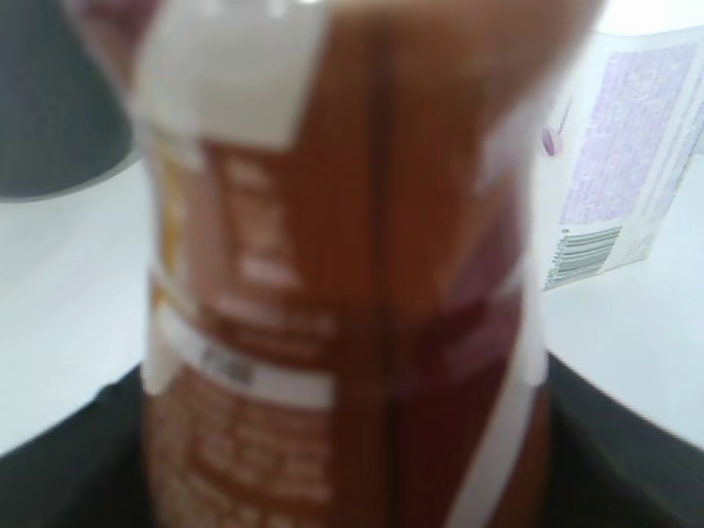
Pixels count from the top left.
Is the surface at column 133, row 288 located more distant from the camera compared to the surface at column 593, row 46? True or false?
True

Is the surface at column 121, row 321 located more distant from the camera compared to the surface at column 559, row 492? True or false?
True

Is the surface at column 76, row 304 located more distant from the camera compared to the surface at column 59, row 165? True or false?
False

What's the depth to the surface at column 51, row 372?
Estimated at 151 millimetres.

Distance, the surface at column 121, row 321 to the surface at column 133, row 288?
Around 14 millimetres, point to point.

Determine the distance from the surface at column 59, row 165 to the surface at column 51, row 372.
95 millimetres

